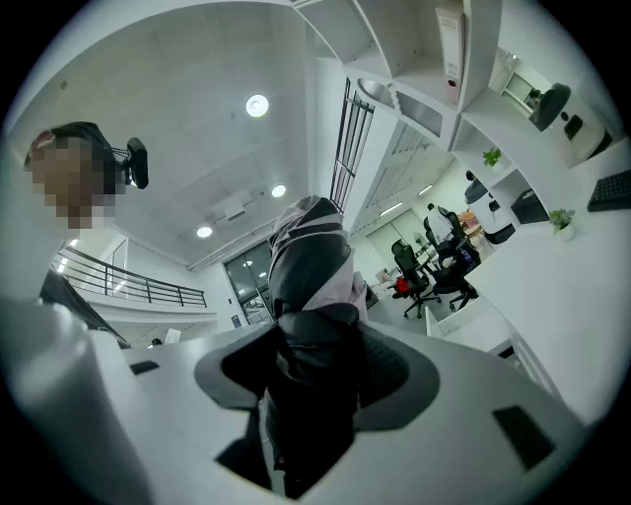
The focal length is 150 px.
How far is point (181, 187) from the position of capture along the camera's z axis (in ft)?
10.443

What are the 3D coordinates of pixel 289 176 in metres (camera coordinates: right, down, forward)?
(-0.894, -2.583, 4.813)

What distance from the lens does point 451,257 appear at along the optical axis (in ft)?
3.985

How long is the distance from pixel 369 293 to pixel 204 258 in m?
6.264

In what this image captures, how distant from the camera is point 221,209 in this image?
4446 mm

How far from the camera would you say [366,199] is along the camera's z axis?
3363 mm

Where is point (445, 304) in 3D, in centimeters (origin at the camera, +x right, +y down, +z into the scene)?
(174.9, 72.6, 156.1)

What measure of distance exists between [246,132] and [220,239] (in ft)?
13.108

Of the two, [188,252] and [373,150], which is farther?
[188,252]

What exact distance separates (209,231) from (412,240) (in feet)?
25.551

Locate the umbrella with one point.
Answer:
(311,296)

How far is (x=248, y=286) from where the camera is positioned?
5434mm

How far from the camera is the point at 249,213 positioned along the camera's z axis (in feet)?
17.038

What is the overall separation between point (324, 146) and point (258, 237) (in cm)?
402.2

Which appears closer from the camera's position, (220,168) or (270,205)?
(220,168)

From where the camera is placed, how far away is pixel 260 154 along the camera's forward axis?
3.749 meters

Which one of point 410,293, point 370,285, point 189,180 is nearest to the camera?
point 410,293

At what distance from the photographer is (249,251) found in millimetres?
5858
